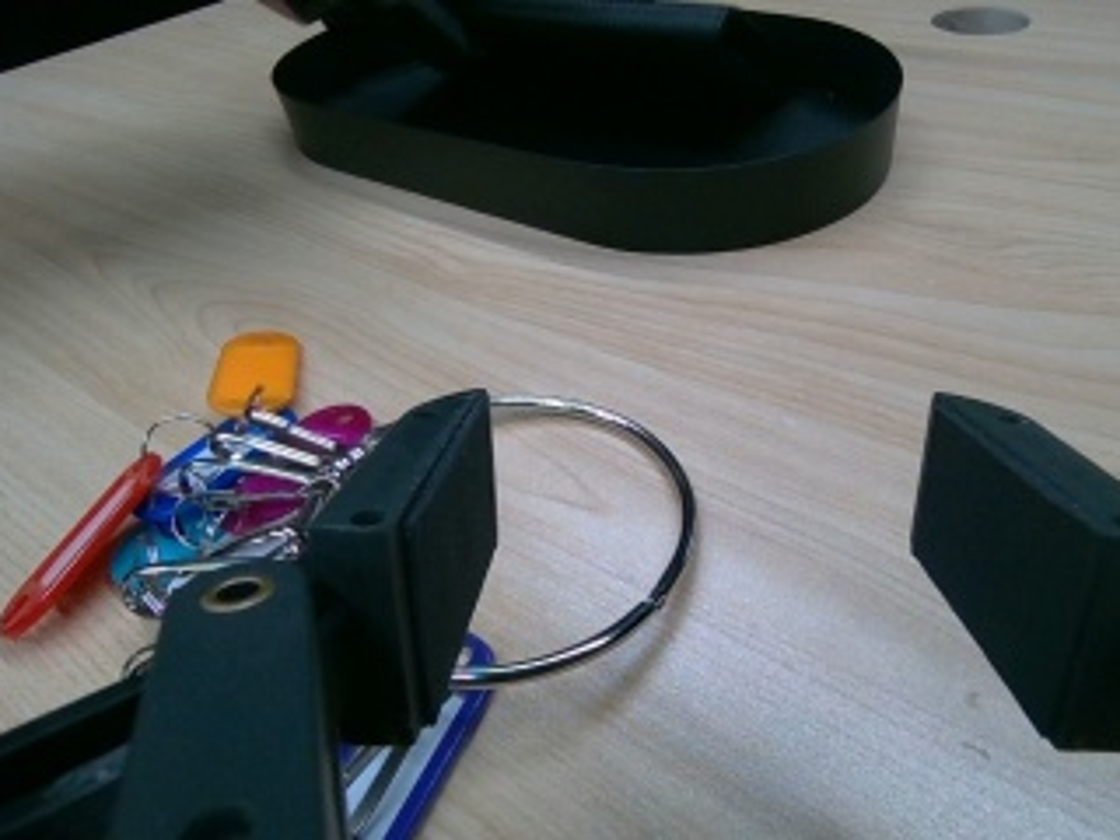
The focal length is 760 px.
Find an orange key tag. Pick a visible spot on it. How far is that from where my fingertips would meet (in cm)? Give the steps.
Where the fingertips would meet: pixel (702, 463), depth ≈ 11.2 cm
Orange key tag: pixel (253, 376), depth ≈ 21.2 cm
Ahead = object depth − fingertip depth = 21.2 − 11.2 = 10.0 cm
Right of the fingertips ≈ -11.8 cm
Down from the fingertips ≈ -1.9 cm
Total distance = √(ahead² + right² + down²) = √(10.0² + (-11.8)² + (-1.9)²) = 15.6 cm
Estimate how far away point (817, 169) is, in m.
0.24
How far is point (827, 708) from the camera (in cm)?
13.7
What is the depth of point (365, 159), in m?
0.31
